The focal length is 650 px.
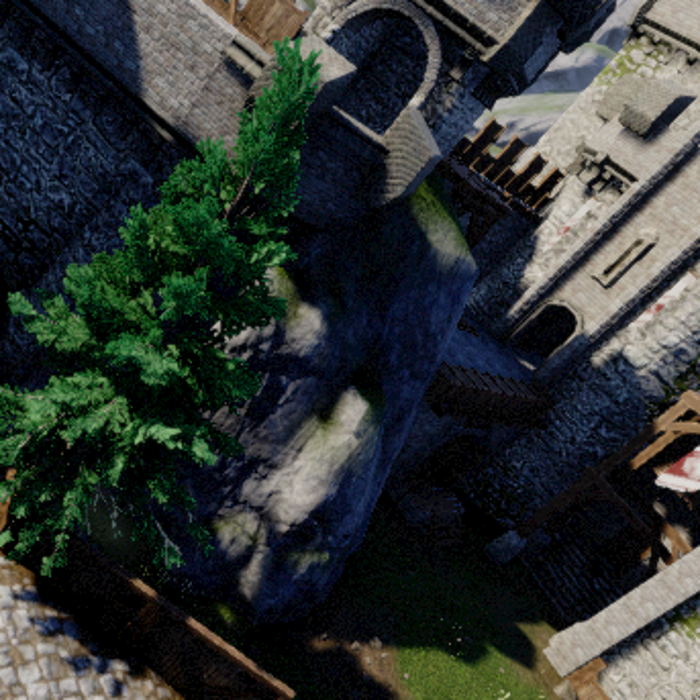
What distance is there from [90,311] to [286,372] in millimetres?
6502

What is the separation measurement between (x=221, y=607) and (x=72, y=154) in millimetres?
12707

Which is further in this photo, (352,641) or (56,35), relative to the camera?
(352,641)

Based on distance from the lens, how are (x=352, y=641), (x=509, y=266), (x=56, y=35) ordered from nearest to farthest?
(x=56, y=35)
(x=352, y=641)
(x=509, y=266)

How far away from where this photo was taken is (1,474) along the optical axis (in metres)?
11.2

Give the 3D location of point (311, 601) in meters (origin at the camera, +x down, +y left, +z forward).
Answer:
(6.84, 1.22, 18.31)

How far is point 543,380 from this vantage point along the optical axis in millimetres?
29005

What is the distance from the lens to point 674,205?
27.4m

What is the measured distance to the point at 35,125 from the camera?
16729 millimetres

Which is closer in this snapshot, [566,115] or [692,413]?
[692,413]

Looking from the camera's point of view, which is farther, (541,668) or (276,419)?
(541,668)

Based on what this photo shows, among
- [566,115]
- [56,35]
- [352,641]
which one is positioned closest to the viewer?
[56,35]

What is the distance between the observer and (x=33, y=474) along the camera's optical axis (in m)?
10.9

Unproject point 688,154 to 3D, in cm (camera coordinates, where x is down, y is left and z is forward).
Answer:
(-759, -1259, 2715)

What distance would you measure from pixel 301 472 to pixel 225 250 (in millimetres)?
8320

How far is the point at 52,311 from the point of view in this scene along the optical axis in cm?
1163

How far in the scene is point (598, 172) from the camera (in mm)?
28888

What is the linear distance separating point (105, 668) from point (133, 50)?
44.5 feet

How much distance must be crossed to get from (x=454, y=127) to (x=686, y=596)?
54.4ft

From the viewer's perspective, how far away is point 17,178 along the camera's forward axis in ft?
56.8

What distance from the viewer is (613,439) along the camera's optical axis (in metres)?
28.8

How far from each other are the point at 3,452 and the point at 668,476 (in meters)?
22.2

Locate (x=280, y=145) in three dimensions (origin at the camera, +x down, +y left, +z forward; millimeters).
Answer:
(-3300, 1171, 10315)
